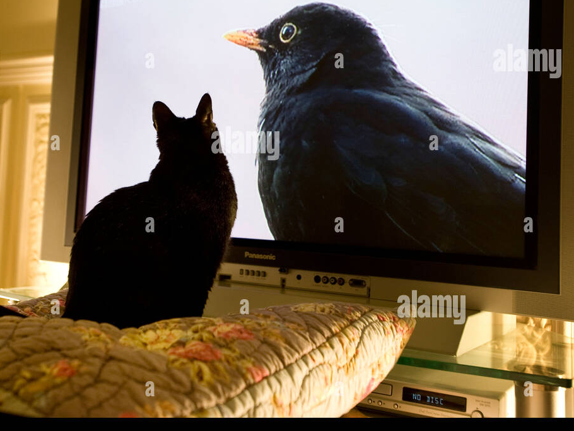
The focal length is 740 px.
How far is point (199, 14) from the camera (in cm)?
146.6
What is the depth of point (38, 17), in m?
2.055
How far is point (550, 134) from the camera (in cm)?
111.1
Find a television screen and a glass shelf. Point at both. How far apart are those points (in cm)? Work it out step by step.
Television screen: at (339, 91), depth ~ 128.4 cm
Glass shelf: at (518, 357), depth ~ 106.4 cm
Offset in the image plane ~ 46.6 cm
Depth offset = 128.4 - 106.4 = 22.0 cm
Total distance = sqrt(offset in the image plane**2 + depth offset**2) = sqrt(46.6**2 + 22.0**2) = 51.5 cm
